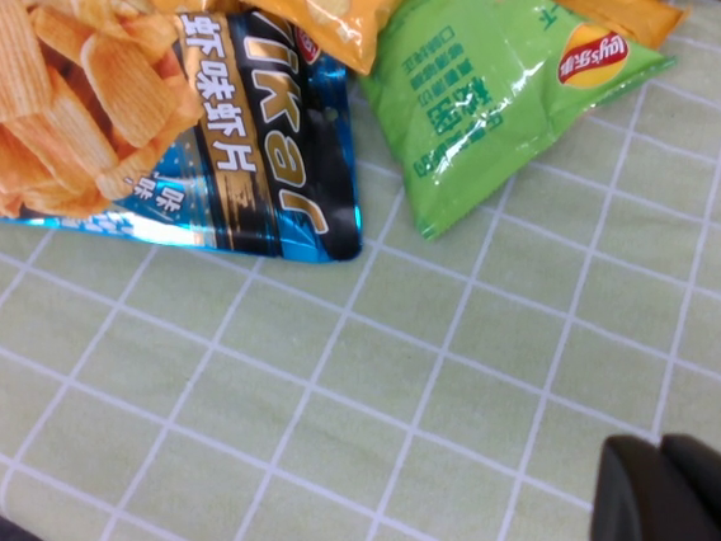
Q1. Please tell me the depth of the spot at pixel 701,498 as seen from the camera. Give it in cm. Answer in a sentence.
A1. I'd estimate 9.6 cm.

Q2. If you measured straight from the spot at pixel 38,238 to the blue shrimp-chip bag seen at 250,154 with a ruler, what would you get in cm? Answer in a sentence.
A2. It comes to 11.0 cm.

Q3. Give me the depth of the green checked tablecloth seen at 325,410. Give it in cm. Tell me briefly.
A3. 33.4 cm or so.

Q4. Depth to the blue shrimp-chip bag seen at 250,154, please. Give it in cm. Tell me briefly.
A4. 35.8 cm from the camera.

